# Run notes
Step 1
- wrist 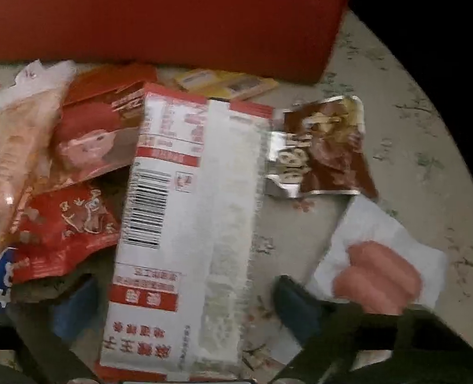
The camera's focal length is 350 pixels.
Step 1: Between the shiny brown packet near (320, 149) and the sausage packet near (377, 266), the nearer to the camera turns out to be the sausage packet.
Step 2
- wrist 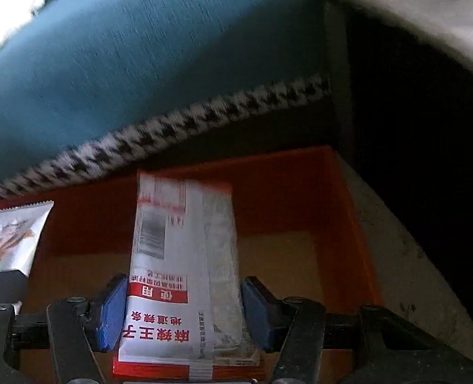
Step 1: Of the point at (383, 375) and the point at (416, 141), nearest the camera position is the point at (383, 375).
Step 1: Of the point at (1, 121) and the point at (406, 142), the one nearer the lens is the point at (1, 121).
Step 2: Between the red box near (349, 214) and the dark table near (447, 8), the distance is 127 mm.
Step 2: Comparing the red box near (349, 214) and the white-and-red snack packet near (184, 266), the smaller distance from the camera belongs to the white-and-red snack packet.
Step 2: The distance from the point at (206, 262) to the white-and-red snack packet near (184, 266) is 9 mm.
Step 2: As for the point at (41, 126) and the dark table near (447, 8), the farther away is the point at (41, 126).
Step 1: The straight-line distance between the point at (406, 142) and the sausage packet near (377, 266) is 101 mm.
